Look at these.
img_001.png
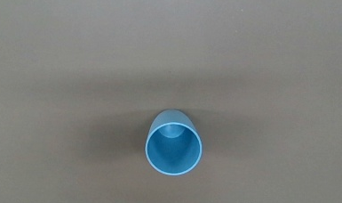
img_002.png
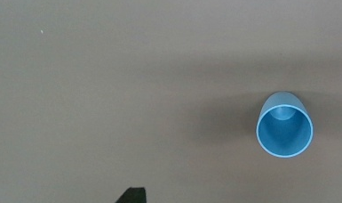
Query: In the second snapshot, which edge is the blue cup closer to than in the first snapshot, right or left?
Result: right
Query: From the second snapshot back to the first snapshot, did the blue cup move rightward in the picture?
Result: no
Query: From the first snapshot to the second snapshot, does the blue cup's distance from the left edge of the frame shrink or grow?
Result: grow
